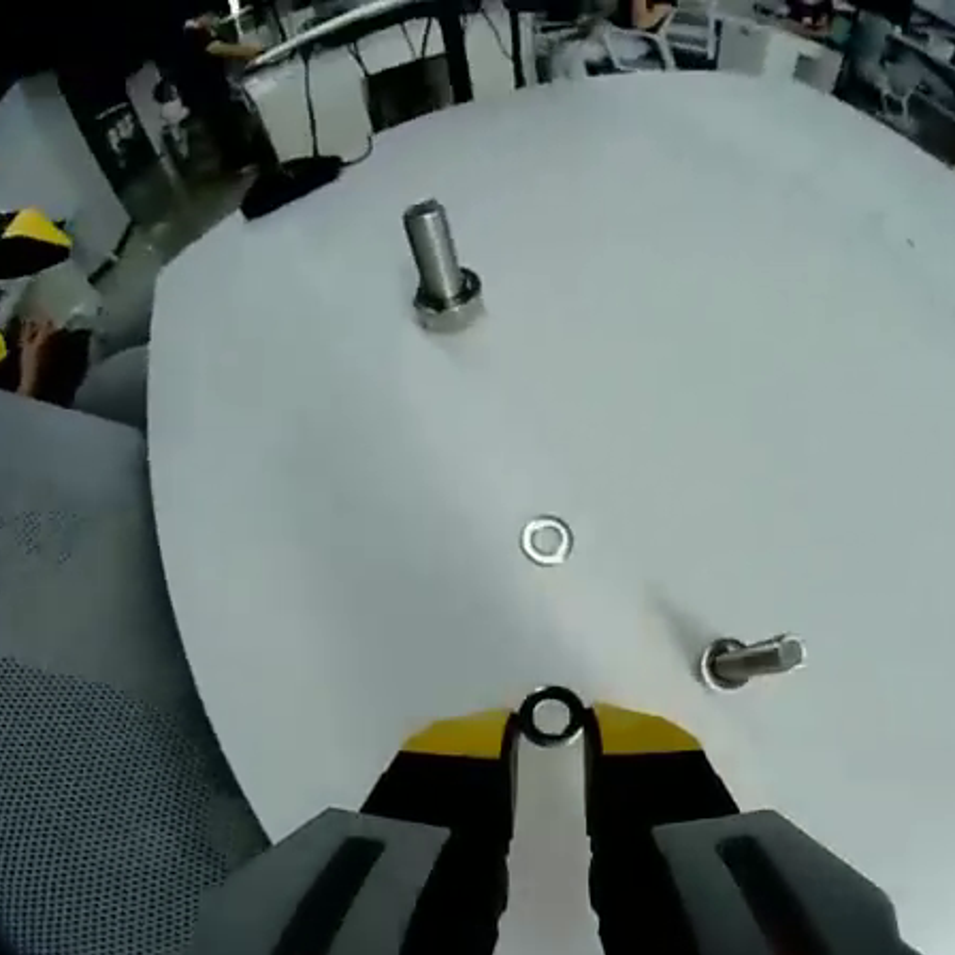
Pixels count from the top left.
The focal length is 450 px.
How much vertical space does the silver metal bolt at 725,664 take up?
6.1 centimeters.
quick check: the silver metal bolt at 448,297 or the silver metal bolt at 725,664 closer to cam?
The silver metal bolt at 725,664.
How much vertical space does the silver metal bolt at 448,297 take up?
6.6 centimeters.
